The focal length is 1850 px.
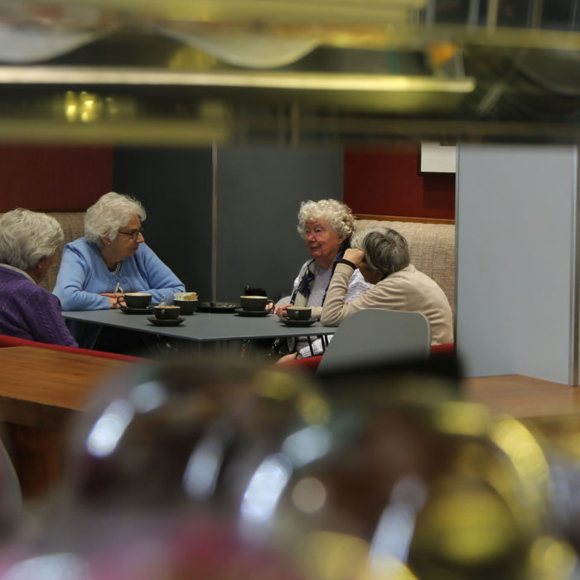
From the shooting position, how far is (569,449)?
0.56 metres

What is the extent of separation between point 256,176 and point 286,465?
1270 centimetres

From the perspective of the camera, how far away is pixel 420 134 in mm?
601

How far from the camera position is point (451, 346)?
18.9 feet

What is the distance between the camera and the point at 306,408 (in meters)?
0.53

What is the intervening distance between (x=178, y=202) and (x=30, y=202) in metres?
1.17

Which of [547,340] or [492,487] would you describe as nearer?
[492,487]

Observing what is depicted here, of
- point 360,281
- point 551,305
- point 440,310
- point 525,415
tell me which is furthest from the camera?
point 360,281

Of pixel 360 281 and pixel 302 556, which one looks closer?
pixel 302 556

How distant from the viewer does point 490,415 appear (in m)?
0.50

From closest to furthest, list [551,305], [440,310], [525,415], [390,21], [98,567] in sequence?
[98,567] < [390,21] < [525,415] < [551,305] < [440,310]

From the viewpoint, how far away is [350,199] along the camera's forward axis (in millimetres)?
14084

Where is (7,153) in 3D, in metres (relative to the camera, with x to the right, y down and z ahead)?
(-2.02, -0.97, 13.20)

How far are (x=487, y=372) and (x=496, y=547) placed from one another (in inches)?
174

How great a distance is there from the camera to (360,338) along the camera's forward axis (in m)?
4.96

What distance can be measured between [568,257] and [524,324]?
0.32 metres

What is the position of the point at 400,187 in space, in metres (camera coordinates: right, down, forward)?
(0.80, -0.74, 13.40)

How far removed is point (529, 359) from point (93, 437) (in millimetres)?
4162

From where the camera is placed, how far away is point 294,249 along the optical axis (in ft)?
44.1

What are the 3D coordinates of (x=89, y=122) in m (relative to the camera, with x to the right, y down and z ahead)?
(-0.06, -0.05, 0.51)

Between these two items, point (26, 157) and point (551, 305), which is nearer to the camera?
point (551, 305)

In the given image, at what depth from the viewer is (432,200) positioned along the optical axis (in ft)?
42.5

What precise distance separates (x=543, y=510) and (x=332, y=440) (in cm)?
6
